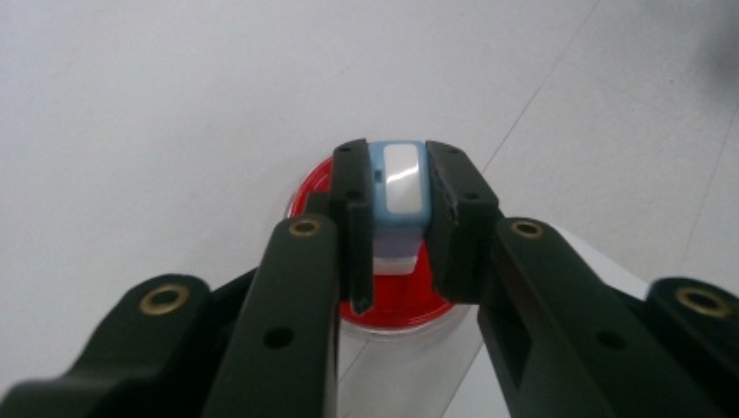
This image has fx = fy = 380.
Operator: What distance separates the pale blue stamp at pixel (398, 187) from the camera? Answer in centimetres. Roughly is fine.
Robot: 10 cm.
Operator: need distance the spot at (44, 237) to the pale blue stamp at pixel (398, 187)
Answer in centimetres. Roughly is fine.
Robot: 14 cm.
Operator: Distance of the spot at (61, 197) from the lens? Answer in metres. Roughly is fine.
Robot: 0.15 m.
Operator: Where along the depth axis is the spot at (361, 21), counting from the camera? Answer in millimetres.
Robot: 209 mm.
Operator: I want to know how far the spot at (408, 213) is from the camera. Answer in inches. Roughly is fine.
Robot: 4 in.
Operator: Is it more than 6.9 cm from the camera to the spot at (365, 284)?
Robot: Yep.
